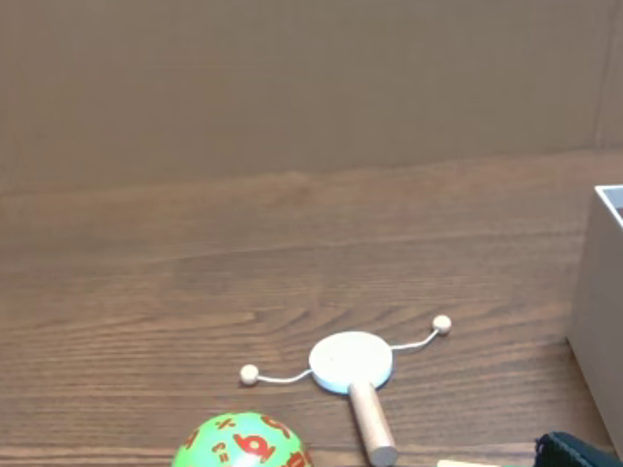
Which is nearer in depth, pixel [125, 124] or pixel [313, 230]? pixel [313, 230]
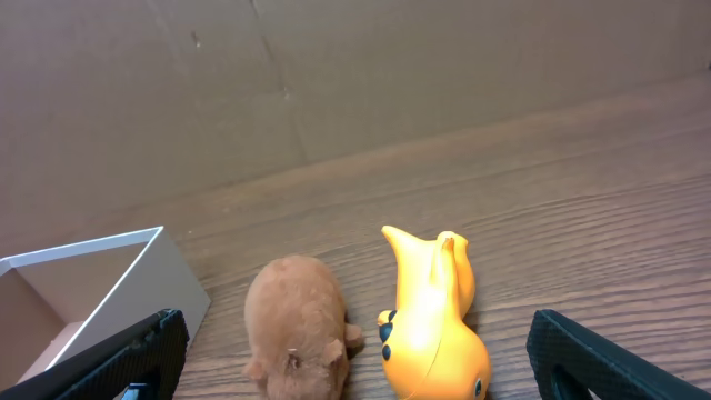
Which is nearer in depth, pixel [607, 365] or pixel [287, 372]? pixel [607, 365]
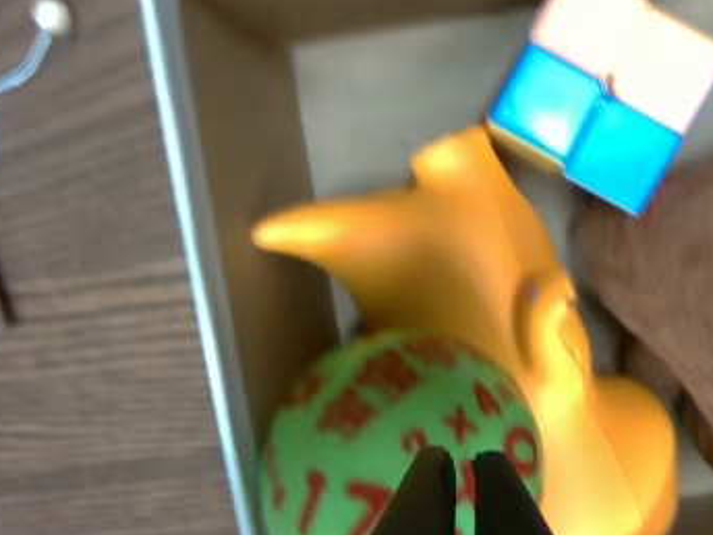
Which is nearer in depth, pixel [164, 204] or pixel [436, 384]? pixel [436, 384]
